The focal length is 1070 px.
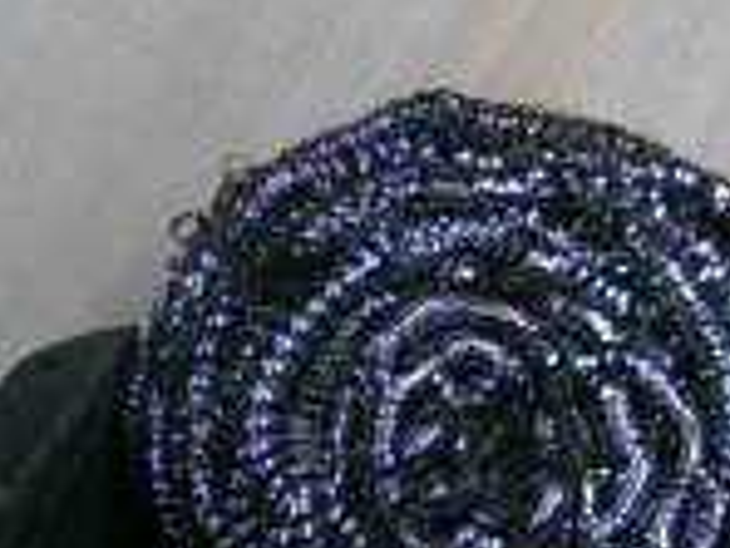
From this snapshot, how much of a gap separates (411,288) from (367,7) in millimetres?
57

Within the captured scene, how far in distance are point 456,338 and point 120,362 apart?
1.16 inches

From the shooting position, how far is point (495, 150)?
81 millimetres

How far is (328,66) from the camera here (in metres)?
0.124

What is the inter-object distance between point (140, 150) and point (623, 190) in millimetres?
60

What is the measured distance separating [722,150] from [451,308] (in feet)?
0.197

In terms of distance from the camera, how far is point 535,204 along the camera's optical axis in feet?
0.261

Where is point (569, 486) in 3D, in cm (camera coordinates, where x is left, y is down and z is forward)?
(-1.5, 1.5, 7.7)

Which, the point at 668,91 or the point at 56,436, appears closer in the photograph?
the point at 56,436

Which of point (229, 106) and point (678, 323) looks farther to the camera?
point (229, 106)

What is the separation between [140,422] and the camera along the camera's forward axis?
0.083 meters

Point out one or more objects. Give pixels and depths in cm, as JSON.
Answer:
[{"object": "steel wool scrubber", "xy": [490, 461], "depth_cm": 7.7}]

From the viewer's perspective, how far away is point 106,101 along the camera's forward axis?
0.122 metres

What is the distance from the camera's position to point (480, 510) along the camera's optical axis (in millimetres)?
77

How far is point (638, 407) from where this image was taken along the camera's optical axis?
0.078 m

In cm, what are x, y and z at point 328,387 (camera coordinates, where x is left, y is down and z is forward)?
(0.3, 0.8, 7.8)

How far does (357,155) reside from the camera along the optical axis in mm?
82
